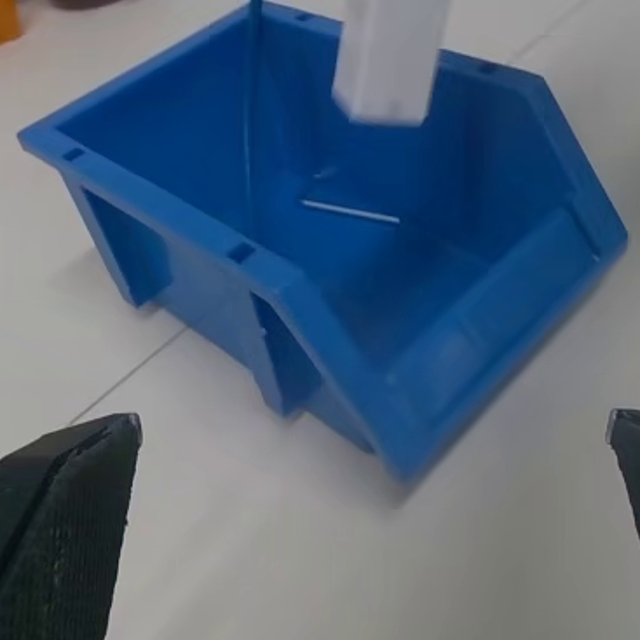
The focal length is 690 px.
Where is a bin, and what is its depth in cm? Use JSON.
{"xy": [288, 292], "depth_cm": 18.1}
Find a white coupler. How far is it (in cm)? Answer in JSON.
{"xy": [391, 40], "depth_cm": 17.9}
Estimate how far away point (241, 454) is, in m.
0.243
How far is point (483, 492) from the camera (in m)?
0.220
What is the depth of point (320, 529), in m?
0.220
